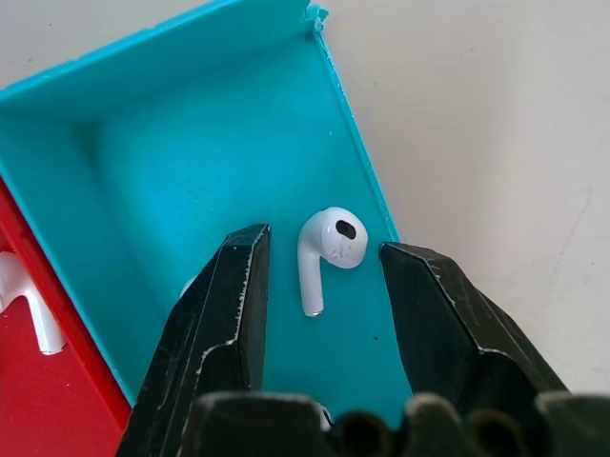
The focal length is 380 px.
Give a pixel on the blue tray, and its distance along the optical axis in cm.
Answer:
[172, 162], 11.2 cm

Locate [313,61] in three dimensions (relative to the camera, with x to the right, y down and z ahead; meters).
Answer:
(0.004, -0.048, 0.109)

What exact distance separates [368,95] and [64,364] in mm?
127

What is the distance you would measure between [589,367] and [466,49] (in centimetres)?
12.0

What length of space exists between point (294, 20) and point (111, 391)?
0.105m

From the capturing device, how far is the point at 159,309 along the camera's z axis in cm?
11.9

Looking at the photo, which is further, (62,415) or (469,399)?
(62,415)

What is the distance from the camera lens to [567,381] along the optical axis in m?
0.137

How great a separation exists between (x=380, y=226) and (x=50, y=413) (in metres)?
0.124

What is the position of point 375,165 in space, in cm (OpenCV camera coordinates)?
(2.3, -1.9, 11.6)

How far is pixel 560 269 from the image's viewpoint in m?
0.129

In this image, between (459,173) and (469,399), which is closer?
(469,399)

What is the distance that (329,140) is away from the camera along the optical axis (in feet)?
0.370

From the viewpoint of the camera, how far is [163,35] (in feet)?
0.248

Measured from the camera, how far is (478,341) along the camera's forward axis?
6.2 centimetres

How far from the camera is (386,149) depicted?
0.380 ft

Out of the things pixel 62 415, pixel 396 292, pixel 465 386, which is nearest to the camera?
pixel 465 386

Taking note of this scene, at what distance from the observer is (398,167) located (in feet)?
0.384
